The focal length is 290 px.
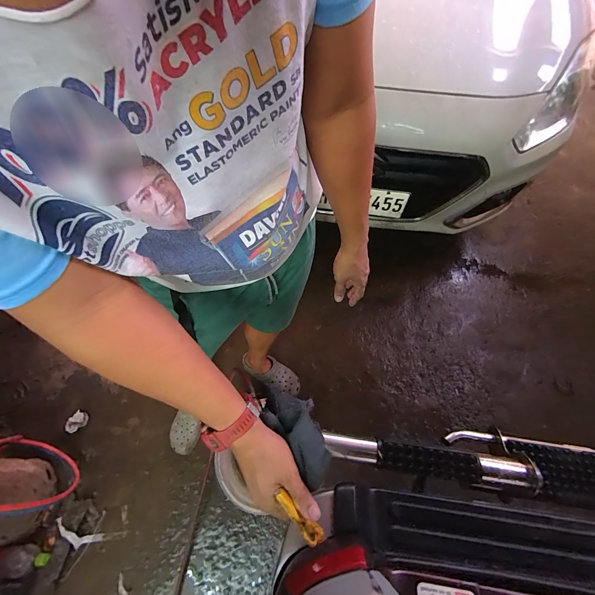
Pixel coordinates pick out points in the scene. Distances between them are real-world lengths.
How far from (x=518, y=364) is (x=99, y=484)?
1.745m

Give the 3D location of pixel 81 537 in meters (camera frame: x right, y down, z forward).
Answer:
(-0.729, 0.809, 0.972)

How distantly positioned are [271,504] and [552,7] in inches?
80.23

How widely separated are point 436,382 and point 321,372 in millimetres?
503

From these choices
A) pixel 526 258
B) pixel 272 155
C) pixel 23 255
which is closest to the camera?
pixel 23 255

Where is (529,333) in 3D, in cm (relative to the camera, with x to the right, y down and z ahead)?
(109.7, 16.9, 136.7)

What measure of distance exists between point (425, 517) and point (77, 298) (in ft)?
2.372

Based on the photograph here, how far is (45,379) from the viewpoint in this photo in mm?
1225

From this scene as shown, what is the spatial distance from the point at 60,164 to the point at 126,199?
0.046 m

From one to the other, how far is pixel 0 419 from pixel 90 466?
1.474 feet

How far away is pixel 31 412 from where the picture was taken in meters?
1.152

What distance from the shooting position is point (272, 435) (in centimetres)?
38.3

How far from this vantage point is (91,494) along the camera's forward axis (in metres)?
1.027

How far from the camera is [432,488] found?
724 millimetres

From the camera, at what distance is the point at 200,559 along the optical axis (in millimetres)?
965

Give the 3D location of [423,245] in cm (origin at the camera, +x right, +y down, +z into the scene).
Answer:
(69.8, -29.0, 160.3)

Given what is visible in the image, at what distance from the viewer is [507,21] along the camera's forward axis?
1.378 meters

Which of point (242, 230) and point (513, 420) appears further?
point (513, 420)

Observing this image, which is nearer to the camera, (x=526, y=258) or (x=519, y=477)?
(x=519, y=477)

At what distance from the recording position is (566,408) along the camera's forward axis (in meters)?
1.214

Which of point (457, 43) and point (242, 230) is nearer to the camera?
point (242, 230)

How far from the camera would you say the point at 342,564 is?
391mm

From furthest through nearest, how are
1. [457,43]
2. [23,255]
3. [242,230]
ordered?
[457,43] → [242,230] → [23,255]
